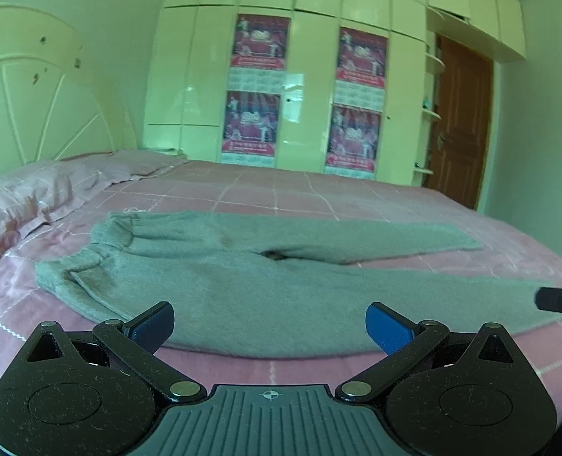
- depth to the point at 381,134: 205 cm.
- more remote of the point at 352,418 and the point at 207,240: The point at 207,240.
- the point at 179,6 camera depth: 161 cm.
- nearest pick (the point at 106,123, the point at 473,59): The point at 106,123.
